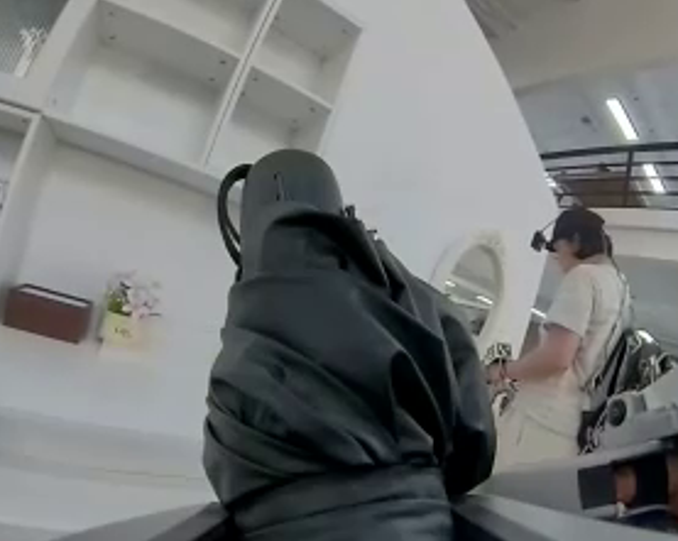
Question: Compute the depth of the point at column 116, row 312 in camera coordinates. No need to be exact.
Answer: The z-distance from the camera to the point at column 116, row 312 is 0.9 m.

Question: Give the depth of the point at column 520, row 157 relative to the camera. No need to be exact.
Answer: The estimated depth of the point at column 520, row 157 from the camera is 1.9 m.

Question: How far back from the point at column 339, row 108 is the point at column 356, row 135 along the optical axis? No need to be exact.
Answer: Along the optical axis, the point at column 356, row 135 is offset behind the point at column 339, row 108 by 0.3 m.

